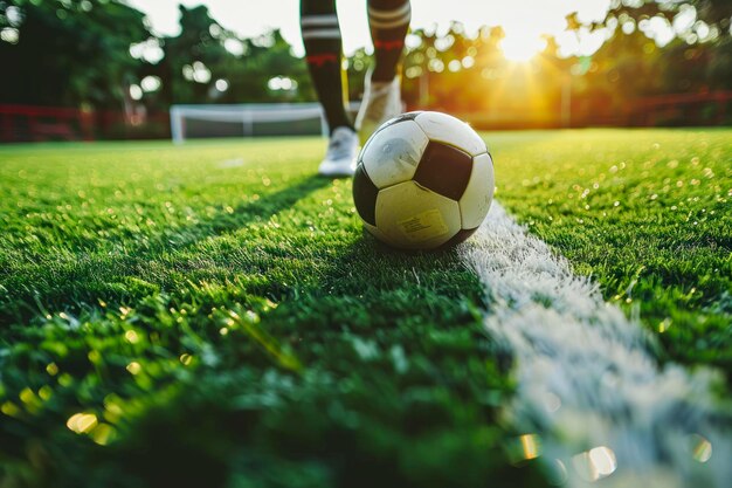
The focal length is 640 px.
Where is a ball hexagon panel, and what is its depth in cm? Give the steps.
Position in the image: (416, 217)
Endpoints: (377, 206), (460, 227)
Size in the image = √((460 - 377)² + (227 - 206)²) = 86 px
True size ≈ 12.3 cm
Depth = focal length · true size / size in the image = 640 · 12.3 / 86 = 91.5 cm
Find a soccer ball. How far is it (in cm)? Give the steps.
Position in the image: (423, 181)
Endpoints: (361, 218), (484, 145)
Size in the image = √((484 - 361)² + (218 - 145)²) = 143 px
True size ≈ 20.8 cm
Depth = focal length · true size / size in the image = 640 · 20.8 / 143 = 93.1 cm
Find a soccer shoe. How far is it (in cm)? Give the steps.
Position in the image: (378, 105)
Endpoints: (359, 137), (395, 76)
Size in the image = √((395 - 359)² + (137 - 76)²) = 71 px
True size ≈ 20.2 cm
Depth = focal length · true size / size in the image = 640 · 20.2 / 71 = 182.1 cm
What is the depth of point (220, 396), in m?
0.608
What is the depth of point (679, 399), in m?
0.589
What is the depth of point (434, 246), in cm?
92.8
